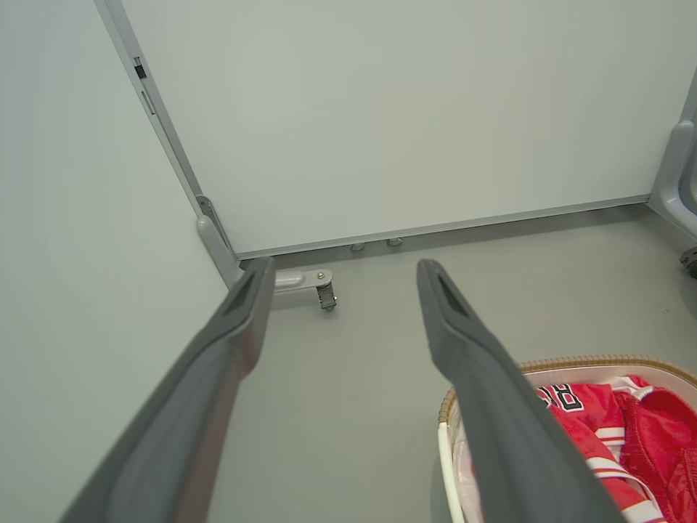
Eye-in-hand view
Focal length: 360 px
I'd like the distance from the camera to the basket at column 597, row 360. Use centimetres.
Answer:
41.6 centimetres
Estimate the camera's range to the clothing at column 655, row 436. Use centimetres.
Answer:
37.5 centimetres
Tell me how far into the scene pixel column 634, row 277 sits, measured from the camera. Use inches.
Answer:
27.2 inches
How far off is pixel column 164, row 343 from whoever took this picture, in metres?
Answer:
0.479 metres
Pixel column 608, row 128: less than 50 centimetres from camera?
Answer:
no
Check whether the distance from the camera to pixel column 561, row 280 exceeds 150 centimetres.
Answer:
no
